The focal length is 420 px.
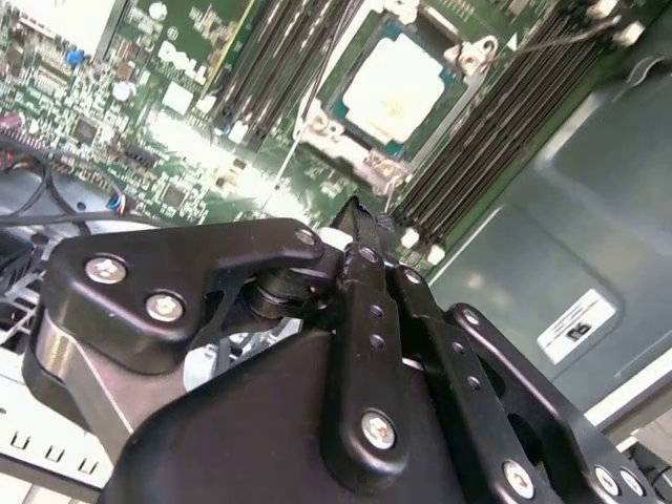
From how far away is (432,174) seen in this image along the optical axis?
24.7cm

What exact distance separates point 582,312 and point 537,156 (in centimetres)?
11.5

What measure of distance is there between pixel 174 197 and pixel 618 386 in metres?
0.237

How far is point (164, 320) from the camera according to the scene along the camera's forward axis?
69mm

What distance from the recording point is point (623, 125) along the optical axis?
202mm

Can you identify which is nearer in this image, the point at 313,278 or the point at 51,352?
the point at 51,352

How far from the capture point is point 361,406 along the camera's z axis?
0.067m

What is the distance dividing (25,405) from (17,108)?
162 millimetres

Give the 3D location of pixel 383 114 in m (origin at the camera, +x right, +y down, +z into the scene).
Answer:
(0.027, -0.073, 0.225)

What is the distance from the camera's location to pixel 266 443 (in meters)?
0.062

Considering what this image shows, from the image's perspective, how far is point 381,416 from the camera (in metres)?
0.068

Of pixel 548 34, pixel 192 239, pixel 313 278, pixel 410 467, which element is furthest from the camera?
pixel 548 34

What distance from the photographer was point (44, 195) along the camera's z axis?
0.244 meters

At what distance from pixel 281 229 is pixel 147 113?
0.535 ft

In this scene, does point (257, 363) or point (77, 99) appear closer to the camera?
point (257, 363)

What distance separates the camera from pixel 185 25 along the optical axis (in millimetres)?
212

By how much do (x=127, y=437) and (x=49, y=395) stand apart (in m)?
0.029

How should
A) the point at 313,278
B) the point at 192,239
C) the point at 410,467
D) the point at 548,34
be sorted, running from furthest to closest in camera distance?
the point at 548,34 → the point at 313,278 → the point at 192,239 → the point at 410,467

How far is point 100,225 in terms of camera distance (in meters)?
0.271

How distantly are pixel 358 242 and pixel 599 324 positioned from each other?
0.099 m

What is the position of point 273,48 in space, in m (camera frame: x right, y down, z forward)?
(-0.032, -0.104, 0.215)

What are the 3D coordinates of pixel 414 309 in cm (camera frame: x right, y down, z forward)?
(2.2, 1.6, 11.4)
